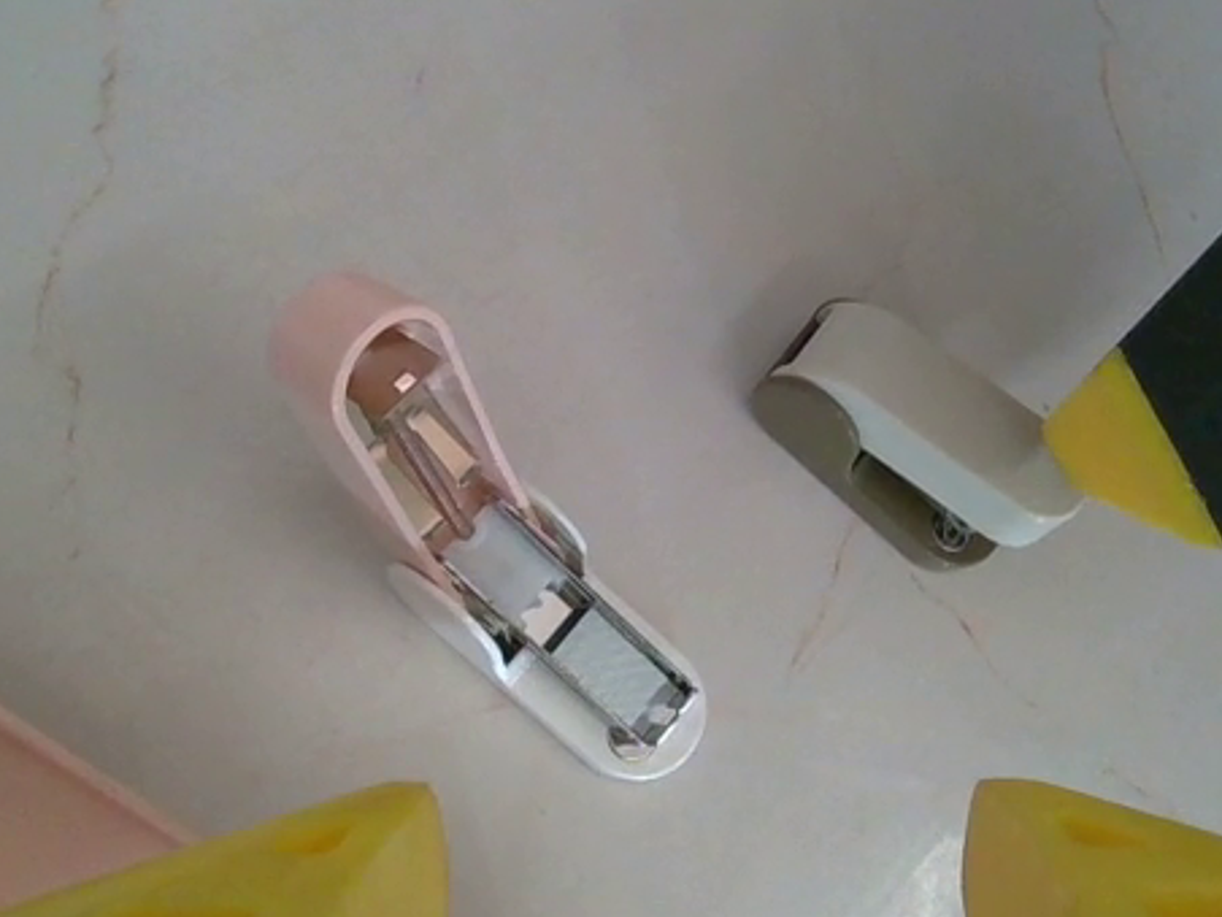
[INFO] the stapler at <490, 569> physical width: 3.1 cm.
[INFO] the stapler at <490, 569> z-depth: 18.6 cm.
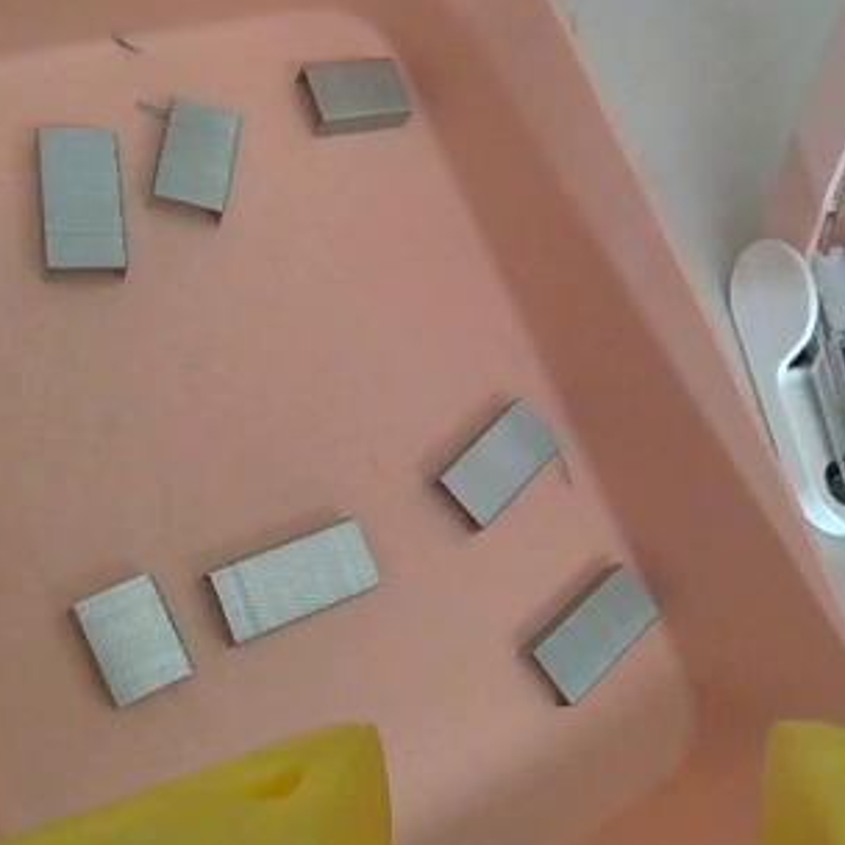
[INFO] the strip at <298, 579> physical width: 1.2 cm.
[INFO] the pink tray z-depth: 17.0 cm.
